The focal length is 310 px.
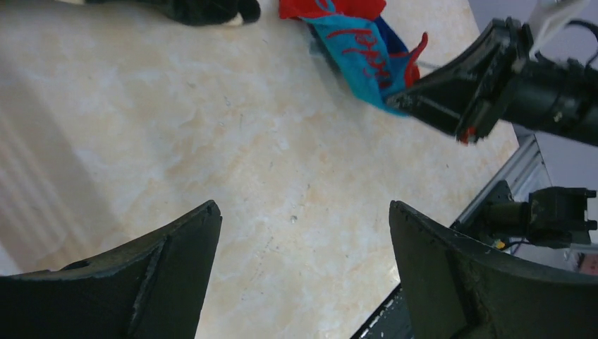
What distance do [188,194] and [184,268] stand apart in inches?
7.58

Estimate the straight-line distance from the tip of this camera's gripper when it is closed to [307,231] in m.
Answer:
0.208

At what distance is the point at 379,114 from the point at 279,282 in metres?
0.267

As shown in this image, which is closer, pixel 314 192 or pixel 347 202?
pixel 314 192

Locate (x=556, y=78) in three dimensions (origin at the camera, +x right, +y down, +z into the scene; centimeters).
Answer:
(21.0, -7.6, 25.0)

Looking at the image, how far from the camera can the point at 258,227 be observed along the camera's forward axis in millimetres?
319

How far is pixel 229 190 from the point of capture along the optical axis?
307 mm

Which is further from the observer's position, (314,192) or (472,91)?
(314,192)

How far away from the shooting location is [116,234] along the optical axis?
25.0 centimetres

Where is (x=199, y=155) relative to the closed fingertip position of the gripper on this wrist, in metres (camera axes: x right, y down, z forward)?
(-0.101, -0.033, 0.145)

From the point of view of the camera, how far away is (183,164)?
285 millimetres

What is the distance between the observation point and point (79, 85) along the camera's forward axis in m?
0.248

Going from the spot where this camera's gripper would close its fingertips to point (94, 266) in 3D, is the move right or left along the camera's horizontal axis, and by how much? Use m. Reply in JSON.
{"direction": "left", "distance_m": 0.049}

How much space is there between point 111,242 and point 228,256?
101mm

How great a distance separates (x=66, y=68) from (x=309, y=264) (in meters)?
0.293

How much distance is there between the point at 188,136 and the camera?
291 mm

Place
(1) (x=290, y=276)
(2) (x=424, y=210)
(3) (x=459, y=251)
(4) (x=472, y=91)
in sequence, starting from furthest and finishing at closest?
(2) (x=424, y=210) → (1) (x=290, y=276) → (4) (x=472, y=91) → (3) (x=459, y=251)

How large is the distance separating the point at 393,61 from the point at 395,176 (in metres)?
0.172

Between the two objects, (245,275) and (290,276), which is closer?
(245,275)

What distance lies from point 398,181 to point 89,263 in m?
0.417

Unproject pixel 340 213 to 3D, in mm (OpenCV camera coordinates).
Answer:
(45, 55, 379)

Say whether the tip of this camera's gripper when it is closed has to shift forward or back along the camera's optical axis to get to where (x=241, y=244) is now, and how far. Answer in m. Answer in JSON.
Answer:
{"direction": "forward", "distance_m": 0.157}

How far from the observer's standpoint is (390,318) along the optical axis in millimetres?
402

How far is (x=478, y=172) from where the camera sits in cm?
57.1

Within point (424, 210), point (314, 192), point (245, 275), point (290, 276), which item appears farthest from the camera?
point (424, 210)

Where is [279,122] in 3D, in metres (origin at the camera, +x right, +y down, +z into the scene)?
(-0.028, -0.053, 0.347)

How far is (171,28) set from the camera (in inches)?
11.55
